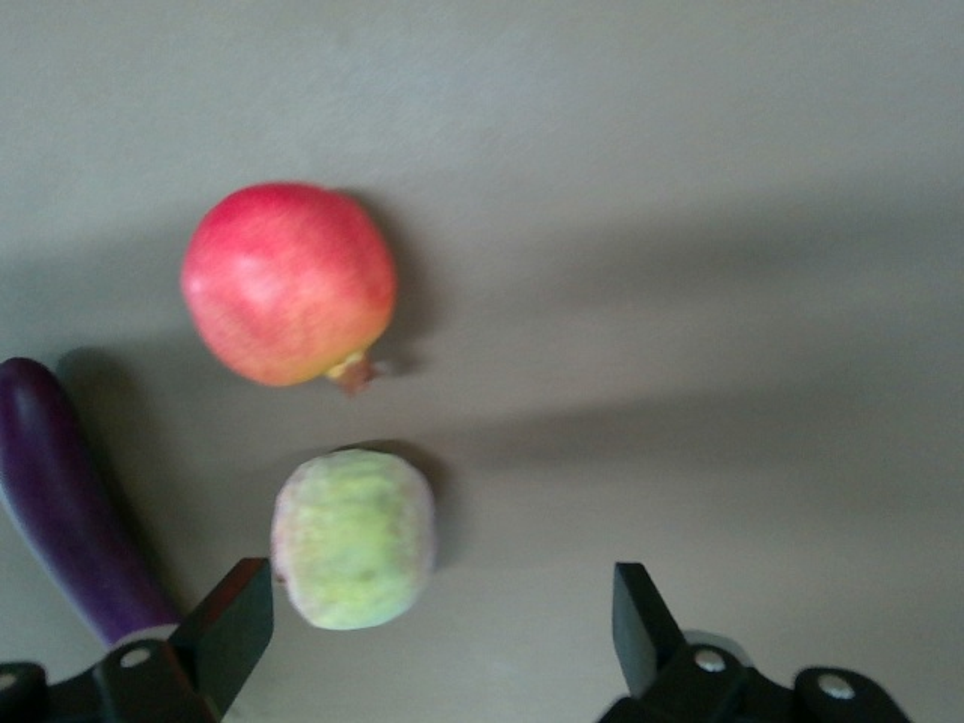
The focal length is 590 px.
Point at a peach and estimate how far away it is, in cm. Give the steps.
Position in the image: (354, 538)
Edge pixels: (353, 449), (353, 630)
Span in the image = 630 - 449 = 181 px
Physical span ≈ 7.6 cm
Depth = focal length · physical span / span in the image = 590 · 7.6 / 181 = 24.8 cm
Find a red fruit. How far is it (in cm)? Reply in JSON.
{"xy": [289, 283], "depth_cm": 20.0}
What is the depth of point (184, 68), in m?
0.245
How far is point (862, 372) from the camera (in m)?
0.242
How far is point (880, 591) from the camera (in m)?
0.271
